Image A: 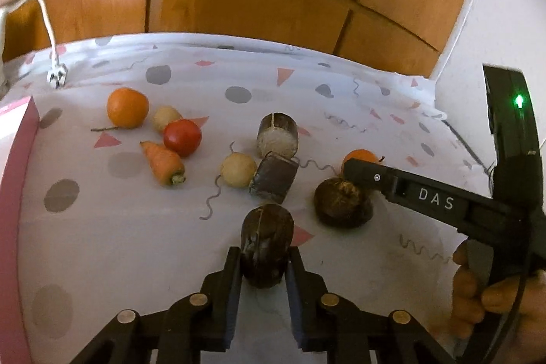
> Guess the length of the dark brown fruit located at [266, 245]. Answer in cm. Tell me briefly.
Somewhere around 4.1 cm.
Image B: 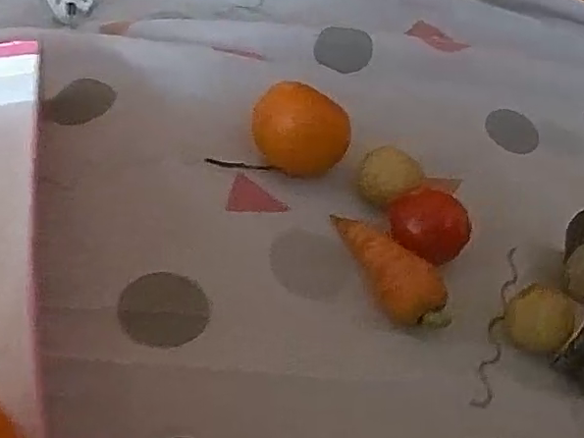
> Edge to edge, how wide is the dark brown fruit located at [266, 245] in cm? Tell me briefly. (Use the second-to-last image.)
roughly 2.2 cm
